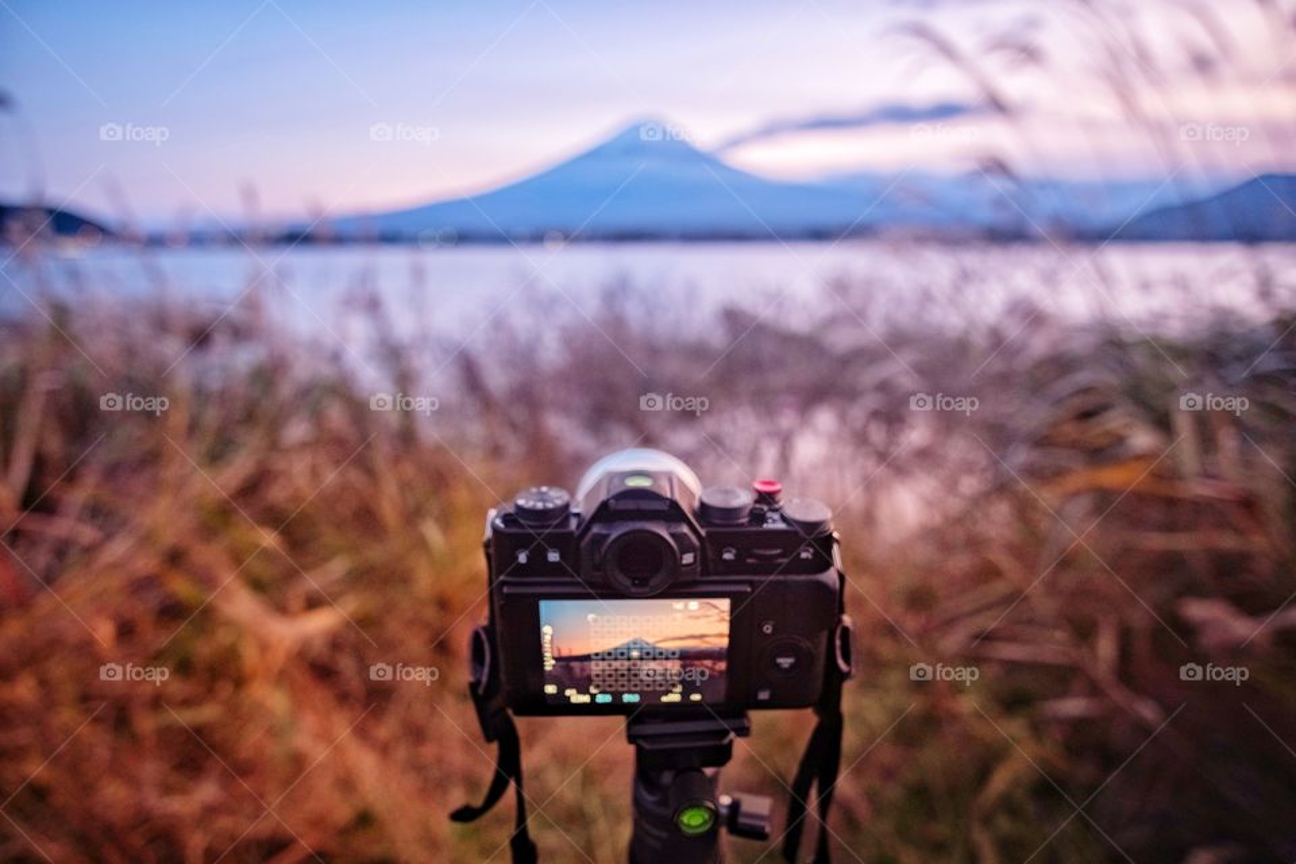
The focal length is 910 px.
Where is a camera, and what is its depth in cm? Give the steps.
Position in the image: (659, 594)
Edges: (492, 594), (840, 594)
Size in pixels = 840 - 492 = 348 px
True size ~ 11.8 cm
Distance = focal length * true size / size in pixels = 910 * 11.8 / 348 = 30.9 cm
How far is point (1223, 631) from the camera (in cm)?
42.9
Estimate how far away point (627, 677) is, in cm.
31.1
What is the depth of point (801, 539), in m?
0.31
